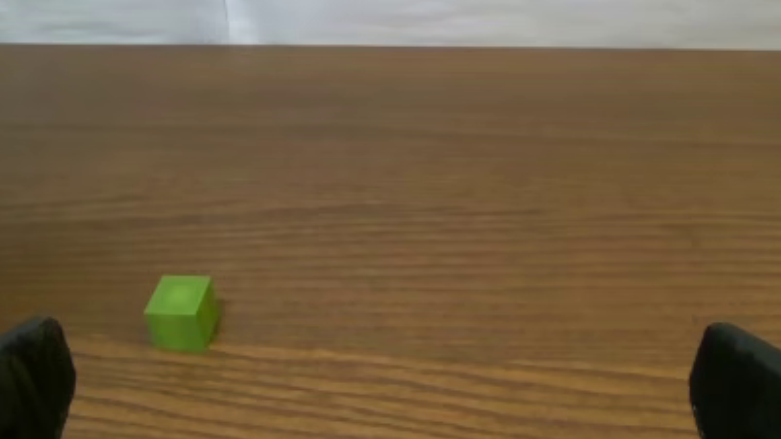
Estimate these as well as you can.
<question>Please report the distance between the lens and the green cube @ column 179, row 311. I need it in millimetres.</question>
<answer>It's about 310 mm away.</answer>
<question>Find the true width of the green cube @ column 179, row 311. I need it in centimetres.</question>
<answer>The green cube @ column 179, row 311: about 3.6 cm.</answer>
